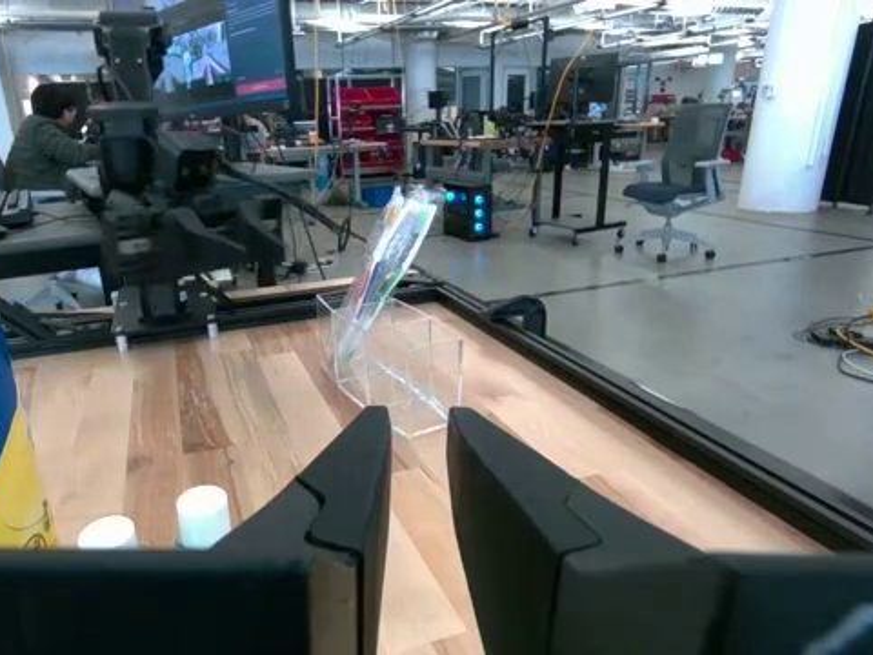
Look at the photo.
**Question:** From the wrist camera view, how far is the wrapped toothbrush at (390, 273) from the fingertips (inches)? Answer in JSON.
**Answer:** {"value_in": 17}

